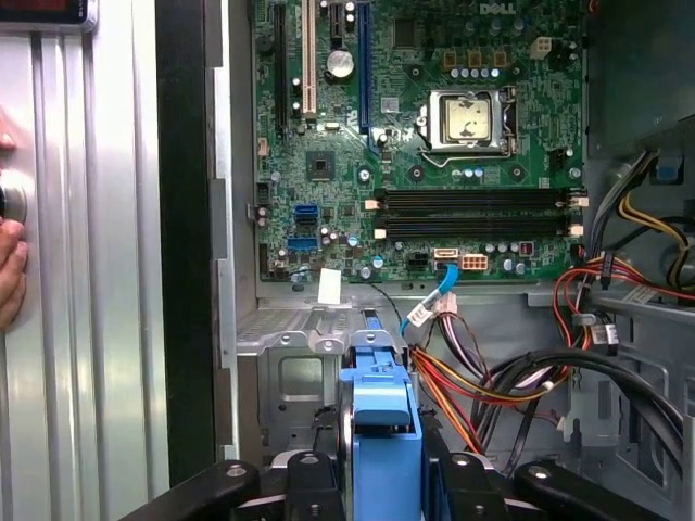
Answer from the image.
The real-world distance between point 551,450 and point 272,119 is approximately 34.4 cm.
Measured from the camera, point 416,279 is 32.8 cm away.
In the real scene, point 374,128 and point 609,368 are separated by 22.4 cm, point to point.
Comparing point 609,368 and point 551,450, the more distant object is point 551,450.
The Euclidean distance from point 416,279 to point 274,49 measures 20.3 cm.
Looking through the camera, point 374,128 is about 32.4 cm away.
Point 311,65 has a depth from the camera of 31.3 cm.
